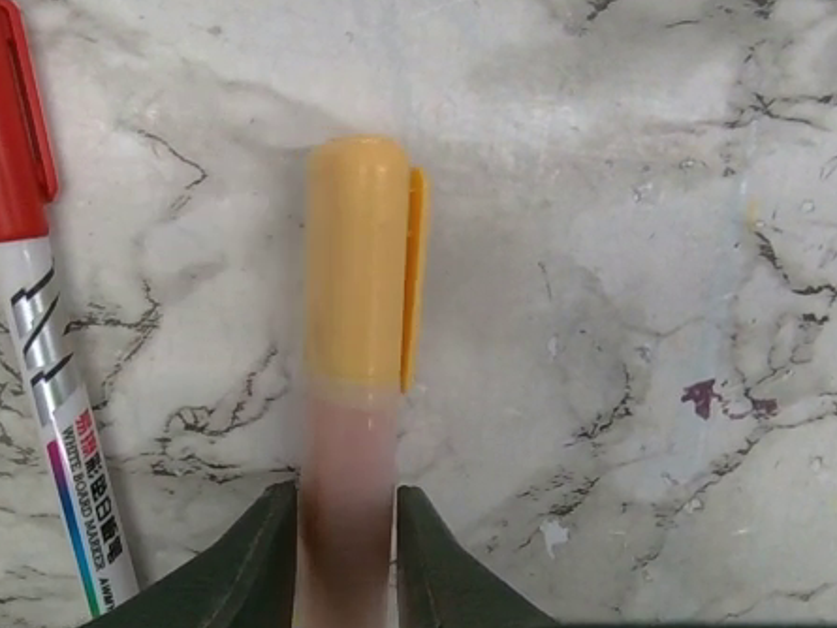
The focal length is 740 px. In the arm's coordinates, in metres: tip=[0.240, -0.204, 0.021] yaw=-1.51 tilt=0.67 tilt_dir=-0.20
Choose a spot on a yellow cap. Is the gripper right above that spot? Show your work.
Yellow cap: at (367, 198)
Going straight down, the gripper lands at: (347, 503)
Error right in the image ≈ 0.004 m
Error up in the image ≈ 0.059 m
Image right, in the arm's axes = (cos(yaw), sin(yaw)) = (cos(-1.51), sin(-1.51)) = (0.061, -0.998)
Image up, in the arm's axes = (-sin(yaw), cos(yaw)) = (0.998, 0.061)
Move = error right · image right + error up · image up = 0.004 · (0.061, -0.998) + 0.059 · (0.998, 0.061) = (0.059, 0.000) m
Goal = tip + move = (0.240, -0.204) + (0.059, 0.000) = (0.299, -0.204) m
Distance to move = √(0.059² + 0.000²) = 0.059 m
Lined up (within 0.02 m)? 0.059 ≥ 0.02, so no
